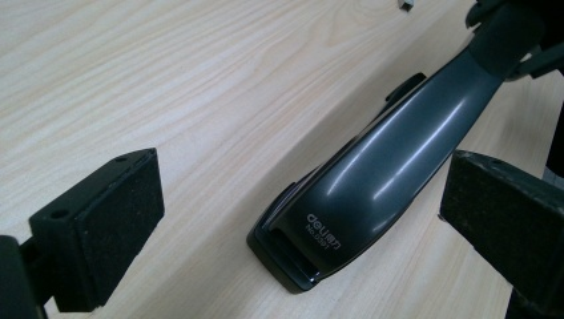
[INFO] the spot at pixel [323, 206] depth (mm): 131
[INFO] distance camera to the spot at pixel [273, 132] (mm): 211
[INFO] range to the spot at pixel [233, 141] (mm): 197
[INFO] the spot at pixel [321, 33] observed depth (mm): 275
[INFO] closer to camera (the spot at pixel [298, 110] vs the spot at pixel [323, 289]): spot at pixel [323, 289]
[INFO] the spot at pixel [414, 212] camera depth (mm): 220
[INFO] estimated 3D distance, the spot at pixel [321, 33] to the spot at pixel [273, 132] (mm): 127
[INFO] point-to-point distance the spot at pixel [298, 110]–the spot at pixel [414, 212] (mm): 118
